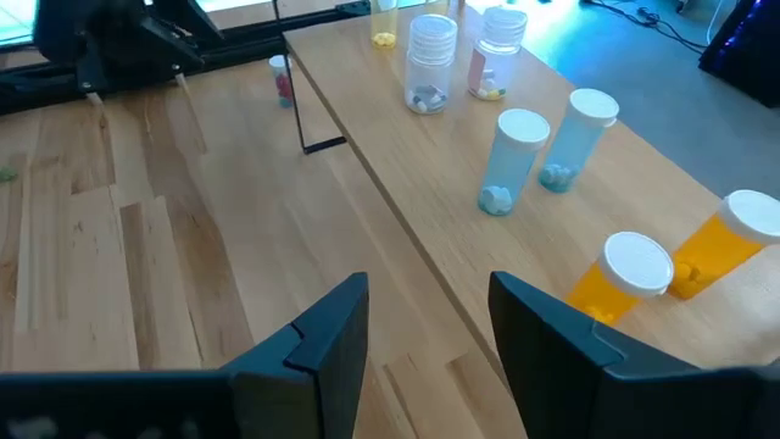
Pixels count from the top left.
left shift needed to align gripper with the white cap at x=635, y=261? no
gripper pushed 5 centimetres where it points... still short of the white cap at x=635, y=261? no
